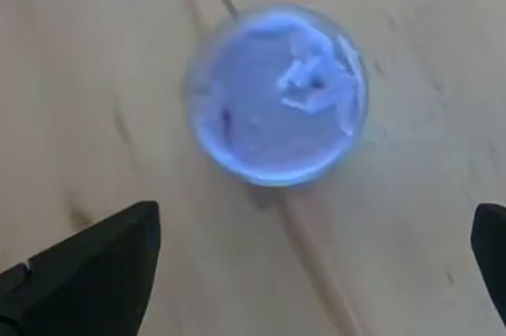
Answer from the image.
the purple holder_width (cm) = 5.4
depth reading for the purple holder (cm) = 15.0
